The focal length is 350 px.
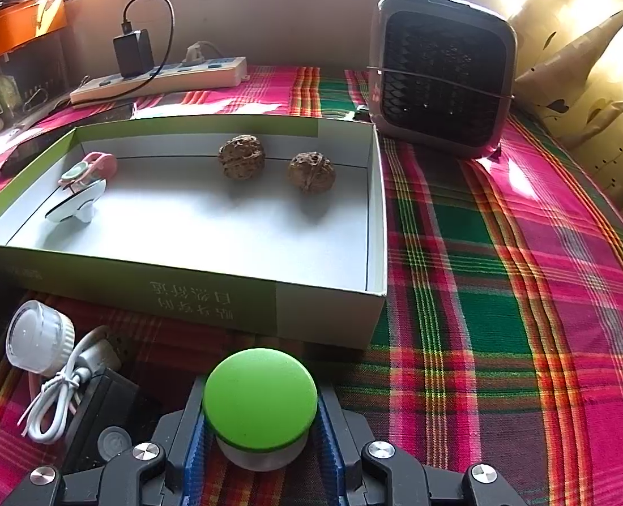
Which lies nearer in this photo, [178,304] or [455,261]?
[178,304]

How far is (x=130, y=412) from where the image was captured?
0.311ft

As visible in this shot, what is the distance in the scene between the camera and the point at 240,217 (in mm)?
193

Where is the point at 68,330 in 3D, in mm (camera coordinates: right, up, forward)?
(-88, -27, 103)

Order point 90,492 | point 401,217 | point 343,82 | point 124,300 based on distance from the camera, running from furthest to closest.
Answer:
point 343,82 → point 401,217 → point 124,300 → point 90,492

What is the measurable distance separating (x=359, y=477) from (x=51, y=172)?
0.921 ft

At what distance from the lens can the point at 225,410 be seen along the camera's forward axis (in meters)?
0.087

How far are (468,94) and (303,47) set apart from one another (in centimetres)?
35.8

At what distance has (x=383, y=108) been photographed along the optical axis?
26.2 centimetres

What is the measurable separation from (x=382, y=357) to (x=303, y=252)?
0.067 m

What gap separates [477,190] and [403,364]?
0.164 meters

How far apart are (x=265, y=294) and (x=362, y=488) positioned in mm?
71

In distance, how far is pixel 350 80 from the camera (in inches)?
16.87

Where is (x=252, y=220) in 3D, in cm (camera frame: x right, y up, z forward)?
(-3.2, 1.8, 19.2)

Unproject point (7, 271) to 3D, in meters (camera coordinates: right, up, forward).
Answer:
(-0.164, -0.004, 0.136)

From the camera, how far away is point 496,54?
7.89 inches

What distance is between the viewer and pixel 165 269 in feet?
0.379

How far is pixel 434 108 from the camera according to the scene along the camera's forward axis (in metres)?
0.245

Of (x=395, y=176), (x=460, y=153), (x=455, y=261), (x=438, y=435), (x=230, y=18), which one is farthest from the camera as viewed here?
(x=230, y=18)

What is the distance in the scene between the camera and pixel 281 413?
0.088 meters

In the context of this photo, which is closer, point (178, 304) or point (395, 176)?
point (178, 304)

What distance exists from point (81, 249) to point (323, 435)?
17.1 centimetres

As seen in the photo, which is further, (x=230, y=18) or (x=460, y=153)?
(x=230, y=18)
